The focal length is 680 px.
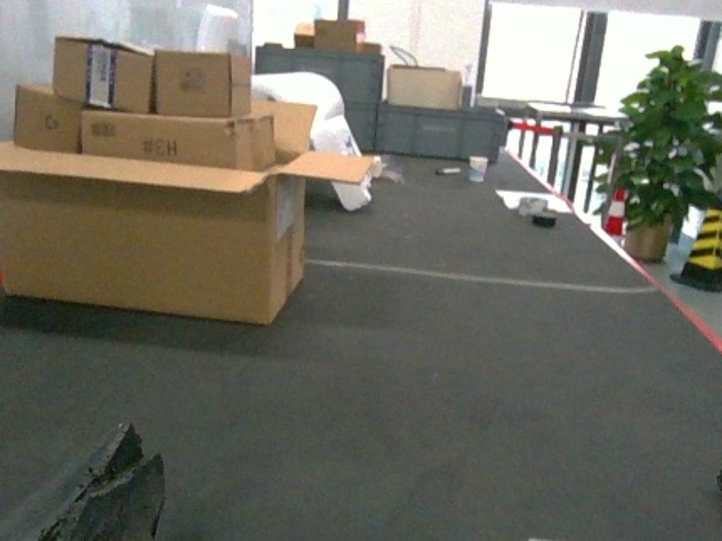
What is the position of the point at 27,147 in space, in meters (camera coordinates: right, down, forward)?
(-0.539, -0.199, 1.111)

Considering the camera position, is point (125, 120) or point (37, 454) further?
point (125, 120)

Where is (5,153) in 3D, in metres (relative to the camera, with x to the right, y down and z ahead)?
(-0.538, -0.176, 1.040)

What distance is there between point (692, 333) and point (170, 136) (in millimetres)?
953

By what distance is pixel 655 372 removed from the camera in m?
1.035

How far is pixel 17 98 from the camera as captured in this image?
43.06 inches

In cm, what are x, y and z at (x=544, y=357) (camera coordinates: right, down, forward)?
(29.0, 13.8, 105.9)

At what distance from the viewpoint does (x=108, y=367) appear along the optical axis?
930 mm

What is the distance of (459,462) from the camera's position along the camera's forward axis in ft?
2.509

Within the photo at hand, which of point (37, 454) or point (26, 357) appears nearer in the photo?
point (37, 454)

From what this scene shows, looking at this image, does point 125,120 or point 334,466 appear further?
point 125,120

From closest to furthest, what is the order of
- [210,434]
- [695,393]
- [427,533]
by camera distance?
[427,533], [210,434], [695,393]

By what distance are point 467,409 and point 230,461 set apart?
0.321 meters

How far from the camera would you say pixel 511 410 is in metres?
0.888

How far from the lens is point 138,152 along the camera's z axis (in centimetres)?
107.4

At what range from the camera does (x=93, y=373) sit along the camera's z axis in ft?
2.988

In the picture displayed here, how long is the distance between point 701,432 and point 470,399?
302mm

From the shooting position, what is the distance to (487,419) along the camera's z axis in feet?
2.835

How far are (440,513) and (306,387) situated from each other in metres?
0.298

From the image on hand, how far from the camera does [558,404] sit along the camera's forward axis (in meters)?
0.912

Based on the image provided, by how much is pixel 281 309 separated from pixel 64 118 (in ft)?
1.511

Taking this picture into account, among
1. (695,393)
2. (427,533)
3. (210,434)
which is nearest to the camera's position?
(427,533)

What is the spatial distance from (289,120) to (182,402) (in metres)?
0.640
